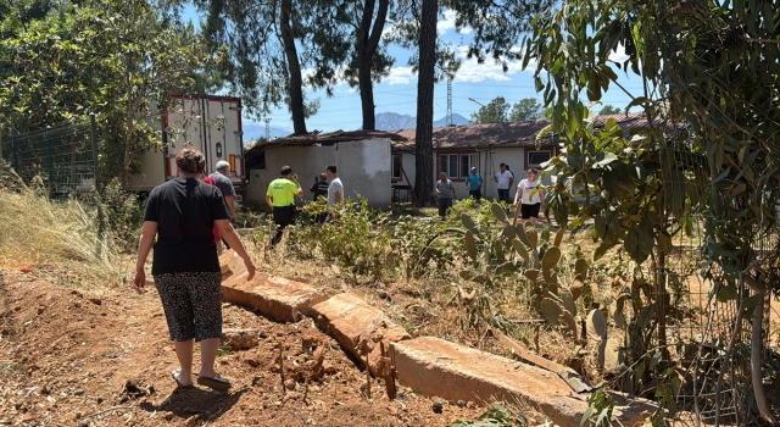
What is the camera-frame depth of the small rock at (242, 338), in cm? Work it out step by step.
Edge pixels: (221, 339), (258, 339)
Actual size across the line of sight ≈ 26.9 cm
Apparent size = 258 - 221 = 37 px
Focal length ≈ 660 px
Depth = focal length * actual size / apparent size = 660 * 26.9 / 37 = 479.8 cm
